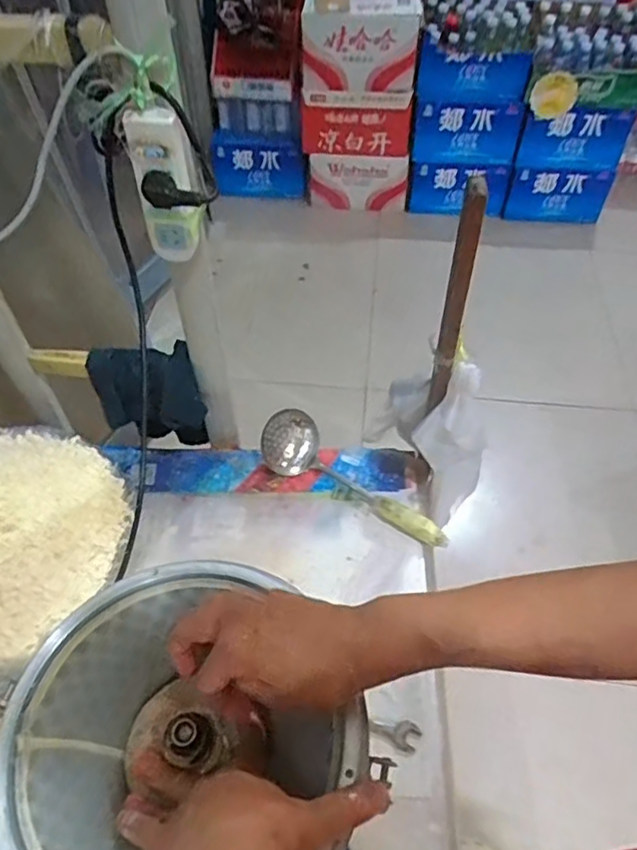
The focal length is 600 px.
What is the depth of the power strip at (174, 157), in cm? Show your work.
Endpoints: (149, 108), (185, 262)
True size ~ 17.4 cm
Apparent size = sqrt((185 - 149)**2 + (262 - 108)**2) = 158 px
Depth = focal length * true size / apparent size = 600 * 17.4 / 158 = 66.1 cm
